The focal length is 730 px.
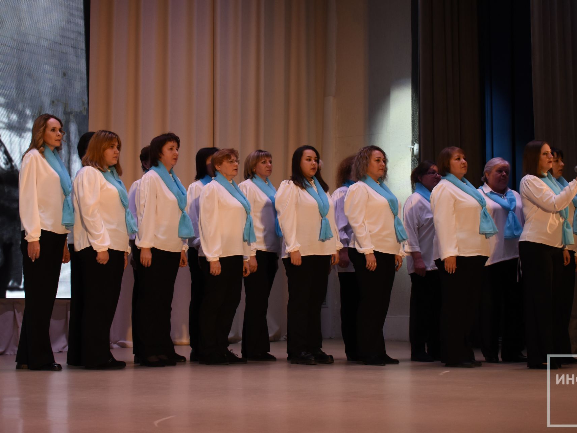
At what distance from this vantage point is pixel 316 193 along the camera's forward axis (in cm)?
515

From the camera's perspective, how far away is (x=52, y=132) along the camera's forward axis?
476 cm

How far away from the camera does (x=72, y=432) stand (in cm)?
248

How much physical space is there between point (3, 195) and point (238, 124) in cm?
262

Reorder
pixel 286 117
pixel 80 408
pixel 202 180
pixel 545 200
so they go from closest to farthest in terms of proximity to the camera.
pixel 80 408
pixel 545 200
pixel 202 180
pixel 286 117

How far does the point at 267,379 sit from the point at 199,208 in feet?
5.28

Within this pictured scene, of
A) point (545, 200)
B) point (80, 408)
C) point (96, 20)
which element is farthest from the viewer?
point (96, 20)

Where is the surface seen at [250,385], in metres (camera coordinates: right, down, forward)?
(-0.20, 0.87, 3.75)

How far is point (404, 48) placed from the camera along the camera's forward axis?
8328 mm

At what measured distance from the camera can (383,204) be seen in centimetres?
504

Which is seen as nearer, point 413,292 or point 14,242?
point 413,292

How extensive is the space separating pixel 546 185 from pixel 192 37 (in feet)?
14.4

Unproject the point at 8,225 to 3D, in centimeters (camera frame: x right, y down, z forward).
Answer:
(-244, 8, 642)

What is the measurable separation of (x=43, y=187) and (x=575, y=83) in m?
4.40

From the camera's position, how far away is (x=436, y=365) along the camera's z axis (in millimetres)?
4935

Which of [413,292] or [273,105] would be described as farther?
[273,105]

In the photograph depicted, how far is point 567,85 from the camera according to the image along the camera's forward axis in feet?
20.3

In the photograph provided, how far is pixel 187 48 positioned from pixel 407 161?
2.71 meters

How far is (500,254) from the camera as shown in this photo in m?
5.32

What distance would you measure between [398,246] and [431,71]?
2.82 metres

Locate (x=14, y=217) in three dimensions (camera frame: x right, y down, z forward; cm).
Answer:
(-242, 1, 646)

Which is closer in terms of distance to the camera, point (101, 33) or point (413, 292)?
point (413, 292)

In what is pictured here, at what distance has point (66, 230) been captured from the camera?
4735 mm
